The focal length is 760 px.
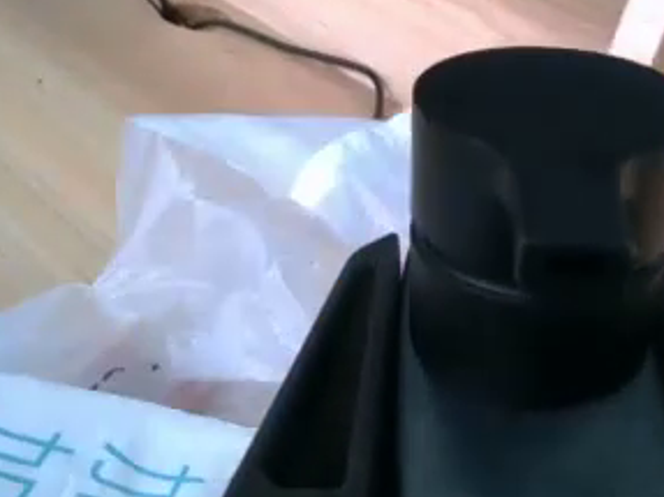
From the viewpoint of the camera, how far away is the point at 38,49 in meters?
0.504

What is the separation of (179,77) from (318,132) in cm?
30.8

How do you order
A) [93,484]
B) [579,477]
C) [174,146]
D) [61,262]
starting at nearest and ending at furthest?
[579,477], [93,484], [174,146], [61,262]

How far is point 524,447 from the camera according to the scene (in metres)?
0.081

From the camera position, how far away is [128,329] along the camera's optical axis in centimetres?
25.1

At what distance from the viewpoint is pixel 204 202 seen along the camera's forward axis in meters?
0.248

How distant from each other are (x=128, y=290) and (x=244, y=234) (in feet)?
0.140

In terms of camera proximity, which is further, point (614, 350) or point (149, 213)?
point (149, 213)

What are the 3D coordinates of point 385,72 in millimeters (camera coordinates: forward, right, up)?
(499, 37, 114)

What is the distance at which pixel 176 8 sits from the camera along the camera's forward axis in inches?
23.61

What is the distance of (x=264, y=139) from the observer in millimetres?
236

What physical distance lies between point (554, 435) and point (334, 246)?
0.148 metres

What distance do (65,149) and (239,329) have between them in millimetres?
219

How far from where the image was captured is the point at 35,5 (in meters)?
0.556

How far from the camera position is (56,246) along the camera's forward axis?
1.170 feet

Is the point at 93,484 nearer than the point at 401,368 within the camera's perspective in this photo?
No

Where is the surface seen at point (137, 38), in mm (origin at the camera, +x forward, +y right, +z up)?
(551, -128, 142)

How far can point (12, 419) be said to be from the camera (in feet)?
0.627

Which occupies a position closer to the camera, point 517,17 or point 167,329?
point 167,329

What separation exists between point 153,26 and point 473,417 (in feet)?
1.753

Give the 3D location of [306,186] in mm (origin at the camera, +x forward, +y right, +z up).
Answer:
(227, -6, 18)

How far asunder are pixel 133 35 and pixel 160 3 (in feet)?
0.229

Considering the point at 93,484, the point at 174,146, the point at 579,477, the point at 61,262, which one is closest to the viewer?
the point at 579,477
